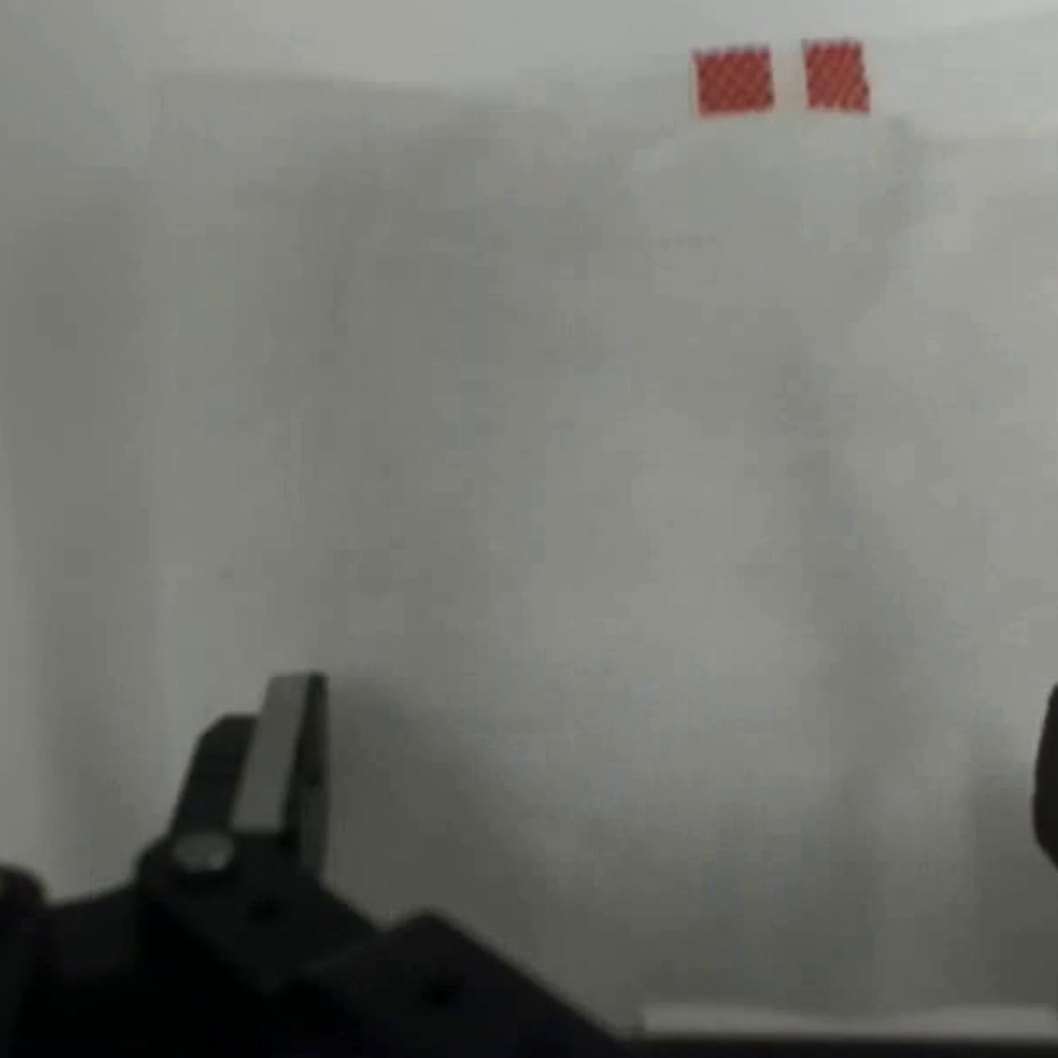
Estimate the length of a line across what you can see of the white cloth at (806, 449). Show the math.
Actual span ≈ 12.2 cm
Edges: (773, 1006), (826, 118)
Apparent span = sqrt((826 - 773)^2 + (1006 - 118)^2) = 890 px
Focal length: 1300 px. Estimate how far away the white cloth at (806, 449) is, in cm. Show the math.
Depth = focal length * actual span / apparent span = 1300 * 12.2 / 890 = 17.8 cm
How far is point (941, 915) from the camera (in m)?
0.174
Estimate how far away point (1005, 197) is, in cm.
18.1
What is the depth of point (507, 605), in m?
0.175
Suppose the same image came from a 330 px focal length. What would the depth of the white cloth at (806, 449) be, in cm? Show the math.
Depth = focal length * actual span / apparent span = 330 * 12.2 / 890 = 4.5 cm
